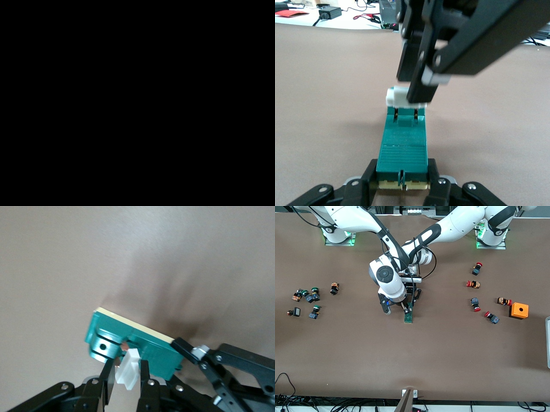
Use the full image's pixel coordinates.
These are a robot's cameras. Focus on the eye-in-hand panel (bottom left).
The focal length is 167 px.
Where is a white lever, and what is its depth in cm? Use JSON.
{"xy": [128, 368], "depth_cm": 16.1}
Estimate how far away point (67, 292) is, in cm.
21.7
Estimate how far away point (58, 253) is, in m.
0.20
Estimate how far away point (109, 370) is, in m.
0.14
